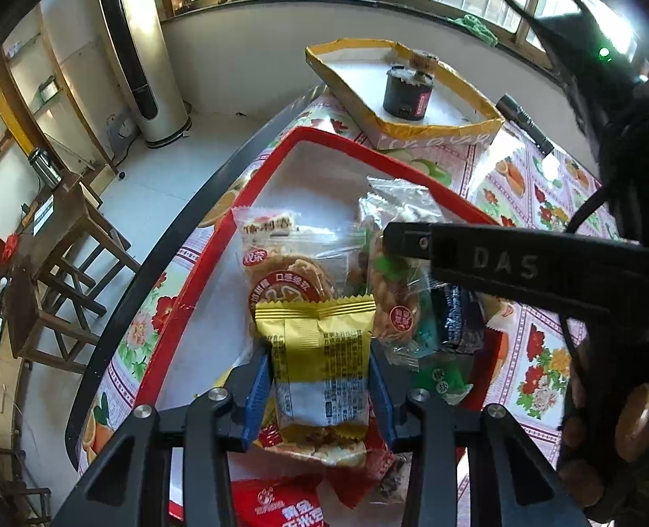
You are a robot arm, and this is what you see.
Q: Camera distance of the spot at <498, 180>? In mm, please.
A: around 264 mm
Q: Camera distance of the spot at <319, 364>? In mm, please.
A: around 98 mm
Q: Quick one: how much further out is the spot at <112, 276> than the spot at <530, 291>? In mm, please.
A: around 857 mm
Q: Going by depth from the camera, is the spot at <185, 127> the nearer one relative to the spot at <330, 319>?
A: no
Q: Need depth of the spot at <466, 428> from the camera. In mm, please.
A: around 58 mm
